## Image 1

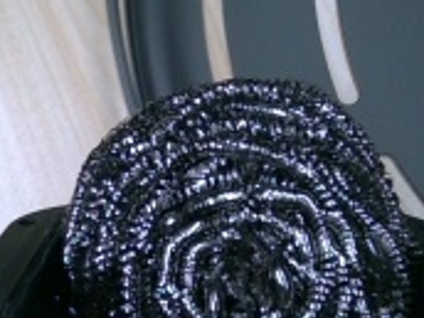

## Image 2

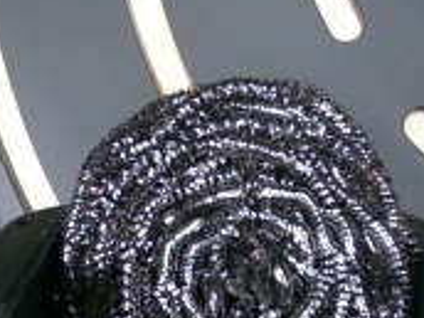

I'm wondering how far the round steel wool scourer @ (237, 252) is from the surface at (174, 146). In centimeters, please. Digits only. 1.6
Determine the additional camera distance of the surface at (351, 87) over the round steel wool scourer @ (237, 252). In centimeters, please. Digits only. 5.8
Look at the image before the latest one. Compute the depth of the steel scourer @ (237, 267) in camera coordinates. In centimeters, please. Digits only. 6.6
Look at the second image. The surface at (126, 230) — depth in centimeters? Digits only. 7.0
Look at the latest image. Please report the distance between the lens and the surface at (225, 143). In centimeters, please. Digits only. 7.0
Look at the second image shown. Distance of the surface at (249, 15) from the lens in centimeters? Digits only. 12.7
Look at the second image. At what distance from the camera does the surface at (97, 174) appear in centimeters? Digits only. 7.3
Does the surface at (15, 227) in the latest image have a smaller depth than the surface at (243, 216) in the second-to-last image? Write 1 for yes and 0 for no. 0
